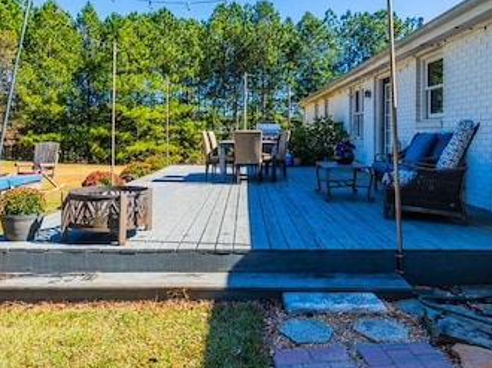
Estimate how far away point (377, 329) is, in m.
2.656
